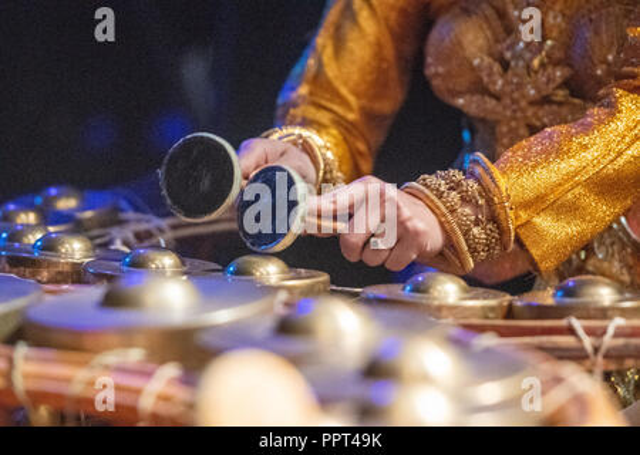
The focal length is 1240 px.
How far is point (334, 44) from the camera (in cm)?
139.7
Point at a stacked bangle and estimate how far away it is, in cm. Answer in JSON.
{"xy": [468, 212], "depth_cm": 104.8}
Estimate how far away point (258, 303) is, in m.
0.707
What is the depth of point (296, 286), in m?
0.856
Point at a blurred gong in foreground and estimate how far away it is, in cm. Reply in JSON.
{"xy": [144, 313], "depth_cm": 68.3}
